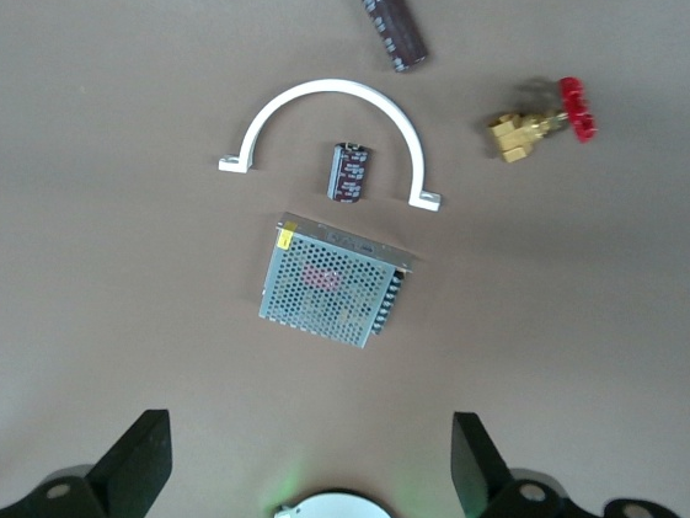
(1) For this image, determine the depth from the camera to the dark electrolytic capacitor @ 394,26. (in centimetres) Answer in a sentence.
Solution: The z-distance from the camera to the dark electrolytic capacitor @ 394,26 is 35.7 cm.
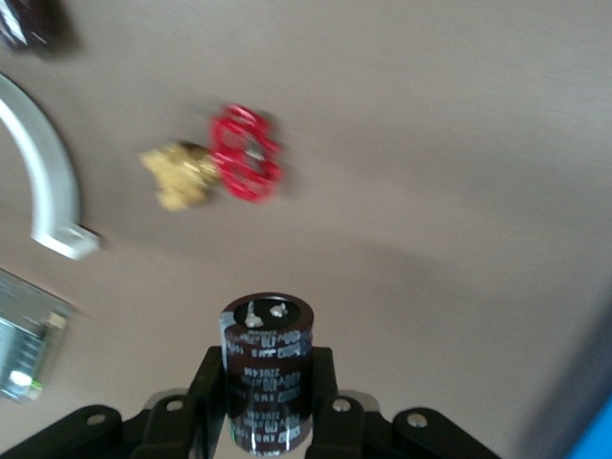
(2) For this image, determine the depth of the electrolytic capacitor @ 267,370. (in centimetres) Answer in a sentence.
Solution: The z-distance from the camera to the electrolytic capacitor @ 267,370 is 13.5 cm.
